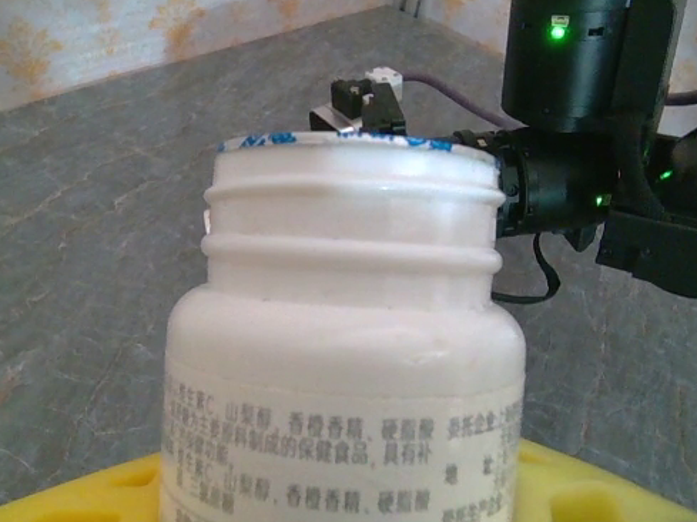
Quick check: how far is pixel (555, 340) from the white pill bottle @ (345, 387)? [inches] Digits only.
13.3

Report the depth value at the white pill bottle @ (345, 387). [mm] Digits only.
54

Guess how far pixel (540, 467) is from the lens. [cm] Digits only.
7.6

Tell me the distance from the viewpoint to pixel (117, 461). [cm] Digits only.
26.1

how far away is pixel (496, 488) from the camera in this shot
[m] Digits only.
0.061

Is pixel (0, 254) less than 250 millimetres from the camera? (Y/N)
N

